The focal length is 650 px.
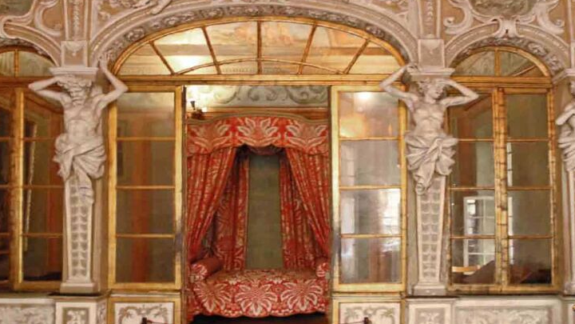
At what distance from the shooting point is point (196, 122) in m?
8.46

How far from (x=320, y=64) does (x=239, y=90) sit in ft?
9.66

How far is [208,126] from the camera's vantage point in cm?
849

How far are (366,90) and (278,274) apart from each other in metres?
3.19

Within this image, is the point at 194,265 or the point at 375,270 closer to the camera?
the point at 375,270

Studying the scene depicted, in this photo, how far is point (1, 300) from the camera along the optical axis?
5419 mm

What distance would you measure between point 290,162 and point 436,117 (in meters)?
3.46

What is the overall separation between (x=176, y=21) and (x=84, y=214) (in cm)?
183

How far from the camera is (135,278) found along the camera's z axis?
5.64 metres

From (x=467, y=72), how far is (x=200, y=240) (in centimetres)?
406

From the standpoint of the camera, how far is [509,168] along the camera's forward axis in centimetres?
579

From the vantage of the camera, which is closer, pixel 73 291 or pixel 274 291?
pixel 73 291

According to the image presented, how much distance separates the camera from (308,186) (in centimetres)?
853

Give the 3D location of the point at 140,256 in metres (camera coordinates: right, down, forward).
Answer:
(-1.30, 0.83, 5.68)

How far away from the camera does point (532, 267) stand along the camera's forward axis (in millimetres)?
5725

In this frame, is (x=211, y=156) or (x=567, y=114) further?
(x=211, y=156)

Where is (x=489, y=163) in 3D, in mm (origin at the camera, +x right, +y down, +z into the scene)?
(1773, 15, 5787)

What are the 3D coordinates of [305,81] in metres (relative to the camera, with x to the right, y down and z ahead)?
(0.16, -0.73, 5.95)

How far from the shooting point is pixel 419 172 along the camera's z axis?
5.41m

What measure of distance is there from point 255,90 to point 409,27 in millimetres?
3667

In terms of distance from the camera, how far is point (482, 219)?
5.76 metres
